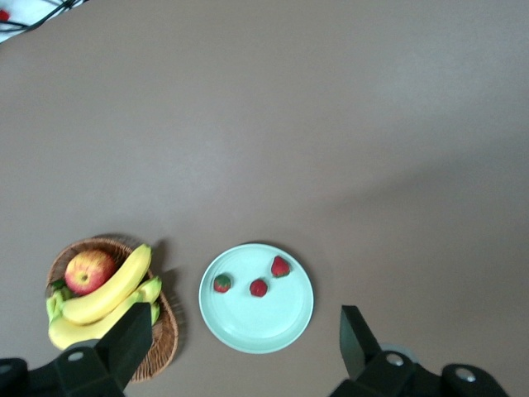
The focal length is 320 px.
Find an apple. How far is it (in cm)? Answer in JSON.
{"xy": [92, 266], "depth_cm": 52.3}
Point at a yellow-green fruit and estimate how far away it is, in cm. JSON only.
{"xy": [87, 309], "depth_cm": 50.7}
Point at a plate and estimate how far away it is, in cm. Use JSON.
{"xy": [249, 322], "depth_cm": 58.1}
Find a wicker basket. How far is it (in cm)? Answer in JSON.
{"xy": [162, 351], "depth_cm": 58.9}
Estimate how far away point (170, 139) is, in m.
0.552
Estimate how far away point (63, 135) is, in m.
0.567
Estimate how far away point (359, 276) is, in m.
0.559
